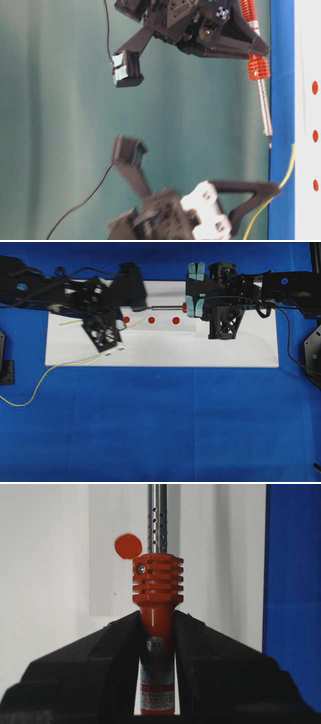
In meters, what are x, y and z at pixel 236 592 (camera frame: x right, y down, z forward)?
(0.063, -0.013, 0.262)

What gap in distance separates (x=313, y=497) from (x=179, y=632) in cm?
21.7

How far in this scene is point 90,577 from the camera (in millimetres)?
236

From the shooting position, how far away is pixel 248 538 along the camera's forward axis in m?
0.259

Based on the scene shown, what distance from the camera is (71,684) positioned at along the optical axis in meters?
0.071

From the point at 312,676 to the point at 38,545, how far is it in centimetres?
25.3

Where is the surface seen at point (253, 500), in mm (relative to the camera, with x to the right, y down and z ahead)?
(76, -86, 257)

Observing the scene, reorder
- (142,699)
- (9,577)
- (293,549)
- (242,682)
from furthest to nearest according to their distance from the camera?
1. (293,549)
2. (9,577)
3. (142,699)
4. (242,682)

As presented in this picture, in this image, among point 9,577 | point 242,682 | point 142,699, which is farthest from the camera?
point 9,577

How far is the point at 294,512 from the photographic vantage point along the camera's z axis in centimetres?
26.8

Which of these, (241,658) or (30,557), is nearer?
(241,658)

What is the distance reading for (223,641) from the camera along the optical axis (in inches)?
3.83

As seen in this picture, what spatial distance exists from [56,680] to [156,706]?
3.16 inches

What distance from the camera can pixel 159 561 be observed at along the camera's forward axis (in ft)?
0.479

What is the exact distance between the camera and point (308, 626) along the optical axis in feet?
0.935

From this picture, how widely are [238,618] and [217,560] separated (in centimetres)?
5.0

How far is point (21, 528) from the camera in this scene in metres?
0.231

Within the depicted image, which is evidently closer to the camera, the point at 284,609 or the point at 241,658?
the point at 241,658

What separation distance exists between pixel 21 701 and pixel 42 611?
182mm

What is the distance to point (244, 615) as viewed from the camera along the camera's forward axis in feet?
0.867

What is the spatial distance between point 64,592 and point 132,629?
13.8cm

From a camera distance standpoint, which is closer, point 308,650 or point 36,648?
point 36,648

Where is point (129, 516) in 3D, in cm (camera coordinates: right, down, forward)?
(-2.0, -6.7, 23.4)
